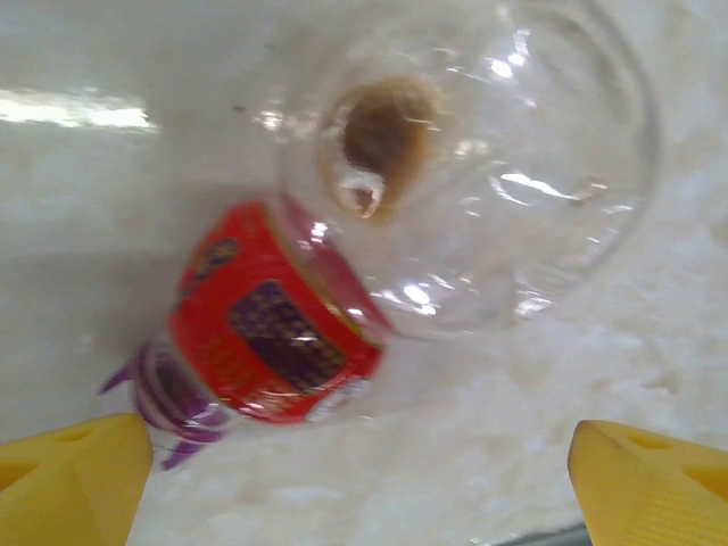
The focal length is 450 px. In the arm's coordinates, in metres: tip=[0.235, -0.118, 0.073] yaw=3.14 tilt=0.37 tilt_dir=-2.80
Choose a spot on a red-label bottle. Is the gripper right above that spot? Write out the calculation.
Red-label bottle: at (272, 329)
Where the gripper would land: (296, 322)
Error right in the image ~ -0.014 m
Error up in the image ~ 0.021 m
Image right, in the arm's axes = (cos(yaw), sin(yaw)) = (cos(3.14), sin(3.14)) = (-1.000, 0.002)
Image up, in the arm's axes = (-sin(yaw), cos(yaw)) = (-0.002, -1.000)
Move = error right * image right + error up * image up = -0.014 * (-1.000, 0.002) + 0.021 * (-0.002, -1.000) = (0.014, -0.021) m
Goal = tip + move = (0.235, -0.118) + (0.014, -0.021) = (0.249, -0.139) m
Distance to move = sqrt(0.014**2 + (-0.021)**2) = 0.025 m
Lined up (within 0.02 m)? 0.025 >= 0.02, so no
